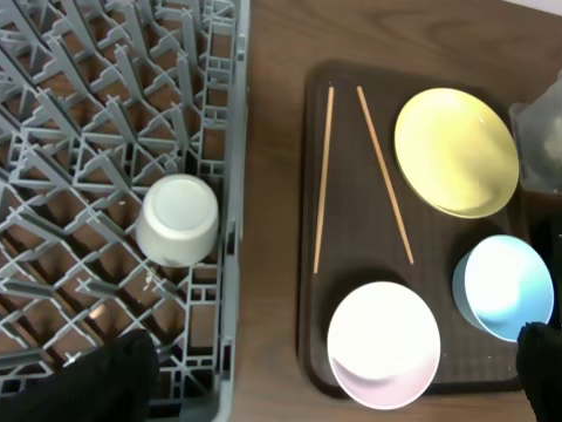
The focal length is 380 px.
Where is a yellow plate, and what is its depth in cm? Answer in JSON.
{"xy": [458, 158], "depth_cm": 51.6}
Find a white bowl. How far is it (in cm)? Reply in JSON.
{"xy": [179, 215], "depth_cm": 30.4}
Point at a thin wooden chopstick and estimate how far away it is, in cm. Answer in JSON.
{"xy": [369, 122], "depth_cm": 49.5}
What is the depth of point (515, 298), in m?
0.474
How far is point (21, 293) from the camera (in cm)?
32.9
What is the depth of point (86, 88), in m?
0.389
